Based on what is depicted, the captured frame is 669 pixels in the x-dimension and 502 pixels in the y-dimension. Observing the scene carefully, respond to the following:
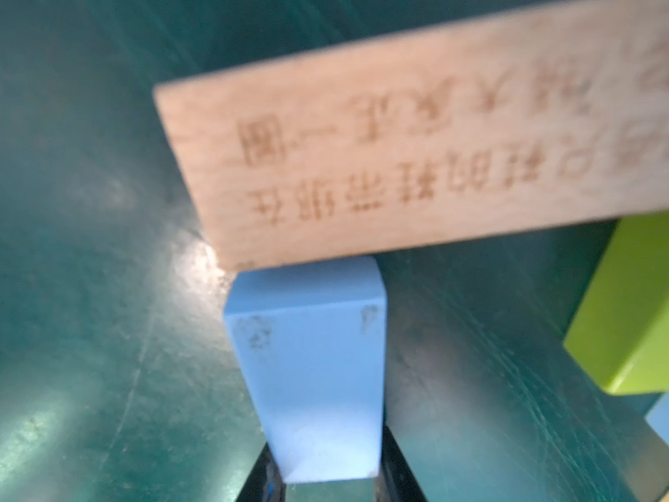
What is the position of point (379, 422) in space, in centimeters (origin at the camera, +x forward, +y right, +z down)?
(6.5, 1.1, 3.7)

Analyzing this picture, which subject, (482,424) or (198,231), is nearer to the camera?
(198,231)

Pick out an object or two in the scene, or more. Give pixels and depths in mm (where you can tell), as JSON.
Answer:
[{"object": "lime block", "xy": [661, 304], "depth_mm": 53}, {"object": "engraved block", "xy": [453, 142]}, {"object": "held blue block", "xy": [309, 374]}]

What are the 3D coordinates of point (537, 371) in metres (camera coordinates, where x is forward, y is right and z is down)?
(0.079, 0.058, 0.032)

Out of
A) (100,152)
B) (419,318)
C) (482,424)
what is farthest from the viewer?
(482,424)

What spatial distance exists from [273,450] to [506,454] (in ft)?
0.293

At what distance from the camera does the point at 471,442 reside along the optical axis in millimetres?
99

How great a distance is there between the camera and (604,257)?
0.204 ft

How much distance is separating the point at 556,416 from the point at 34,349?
0.156 metres

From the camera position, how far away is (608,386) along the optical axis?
6.3cm

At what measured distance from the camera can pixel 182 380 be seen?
0.263 feet

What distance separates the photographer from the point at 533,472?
10.9 cm

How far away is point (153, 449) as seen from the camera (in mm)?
99

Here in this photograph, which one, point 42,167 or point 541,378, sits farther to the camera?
point 541,378

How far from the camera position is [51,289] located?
0.063 m

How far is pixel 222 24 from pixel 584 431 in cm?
14.6

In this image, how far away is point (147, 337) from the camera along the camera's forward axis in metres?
0.071

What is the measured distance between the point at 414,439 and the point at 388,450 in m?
0.026
